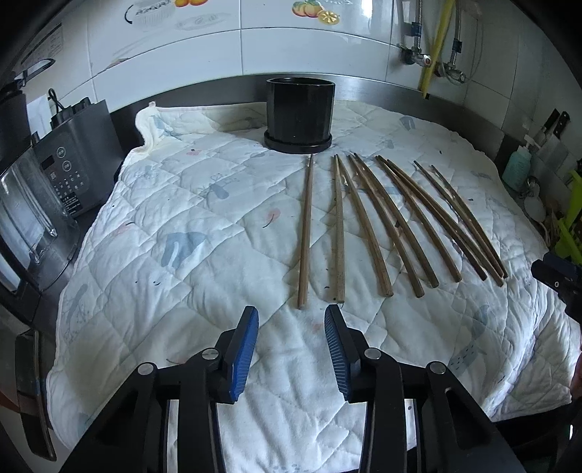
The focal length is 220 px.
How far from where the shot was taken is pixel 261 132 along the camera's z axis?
36.3cm

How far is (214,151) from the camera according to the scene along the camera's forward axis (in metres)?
0.317

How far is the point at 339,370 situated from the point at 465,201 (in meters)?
0.325

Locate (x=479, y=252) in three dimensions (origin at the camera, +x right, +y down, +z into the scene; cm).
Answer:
(21.5, 0.0, 18.9)

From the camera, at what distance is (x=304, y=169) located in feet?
0.916

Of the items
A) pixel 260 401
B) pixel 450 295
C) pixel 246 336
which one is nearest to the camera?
pixel 246 336

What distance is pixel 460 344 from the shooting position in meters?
0.132

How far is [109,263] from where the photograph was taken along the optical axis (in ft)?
0.576

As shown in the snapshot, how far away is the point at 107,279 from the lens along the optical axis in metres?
0.164

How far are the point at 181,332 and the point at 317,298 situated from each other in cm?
10.4

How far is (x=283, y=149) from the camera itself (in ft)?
1.018

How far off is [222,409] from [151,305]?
0.099m

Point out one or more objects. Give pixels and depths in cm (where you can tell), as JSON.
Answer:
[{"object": "black appliance", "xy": [69, 171]}, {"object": "black round holder", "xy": [299, 114], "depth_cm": 27.0}, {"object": "white quilted cloth", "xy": [182, 233], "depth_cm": 20.1}]

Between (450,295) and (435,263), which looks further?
(435,263)

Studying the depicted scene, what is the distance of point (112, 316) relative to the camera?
5.60 inches

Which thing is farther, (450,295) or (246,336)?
(450,295)

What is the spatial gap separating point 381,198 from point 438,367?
0.220 meters

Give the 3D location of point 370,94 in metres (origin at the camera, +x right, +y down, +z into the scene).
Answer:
(0.175, -0.353, 0.384)
